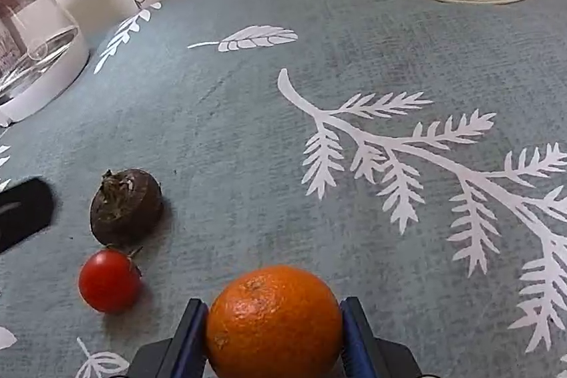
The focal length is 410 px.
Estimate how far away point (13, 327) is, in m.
0.189
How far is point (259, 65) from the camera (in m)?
0.271
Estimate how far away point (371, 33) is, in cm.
25.8
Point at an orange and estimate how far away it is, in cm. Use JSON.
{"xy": [275, 337], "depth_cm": 9.9}
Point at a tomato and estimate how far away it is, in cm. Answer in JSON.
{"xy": [108, 280], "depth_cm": 16.3}
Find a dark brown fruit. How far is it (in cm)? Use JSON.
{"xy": [127, 205], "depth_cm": 19.2}
